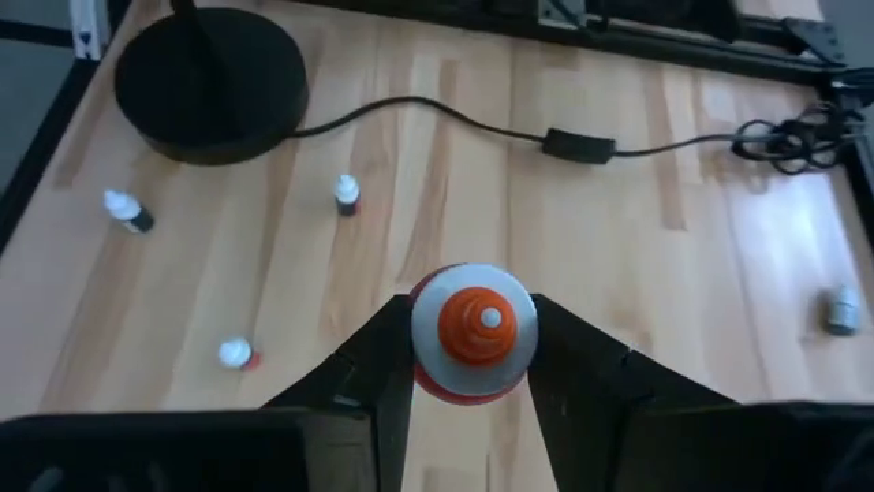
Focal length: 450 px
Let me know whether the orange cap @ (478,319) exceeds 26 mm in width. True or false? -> False
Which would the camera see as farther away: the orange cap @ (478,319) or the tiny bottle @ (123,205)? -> The tiny bottle
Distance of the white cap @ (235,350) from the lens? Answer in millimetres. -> 278 mm
